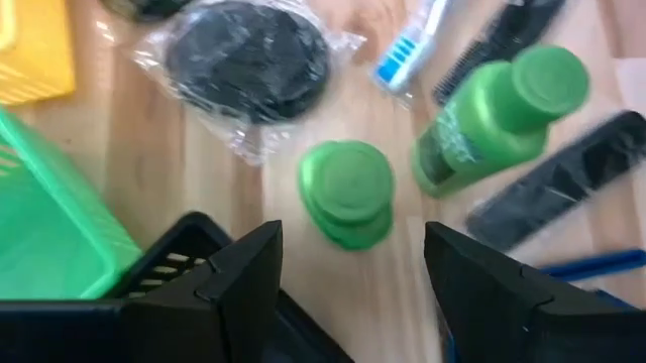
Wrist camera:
### Suppose the picture is rotated 270 degrees counterclockwise. Is the green basket located at column 68, row 247 then in the top or bottom half?
Top

### If you faced the camera, which of your ears, right or left, would be nearer to the green basket located at column 68, row 247?
Right

